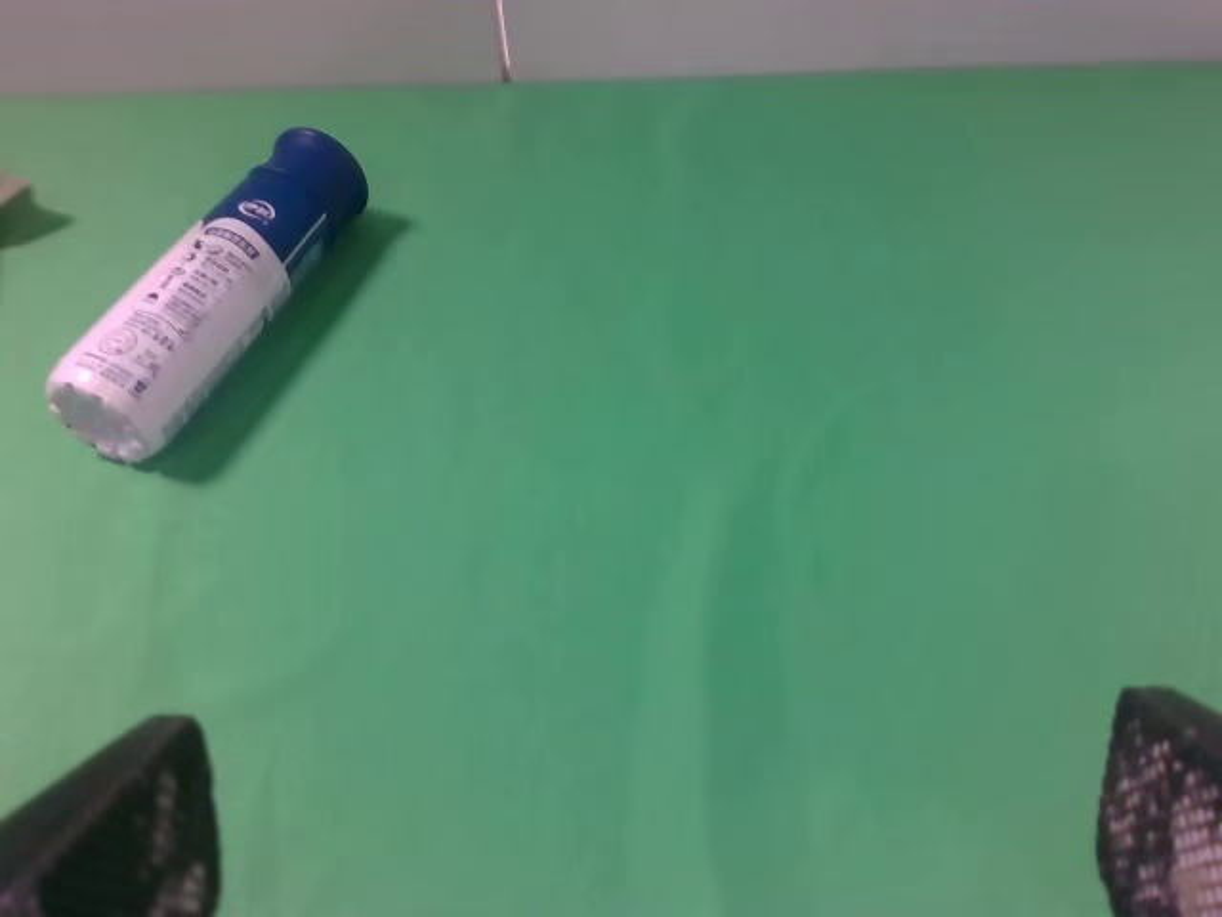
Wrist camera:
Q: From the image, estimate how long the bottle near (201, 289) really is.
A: Approximately 17.6 cm.
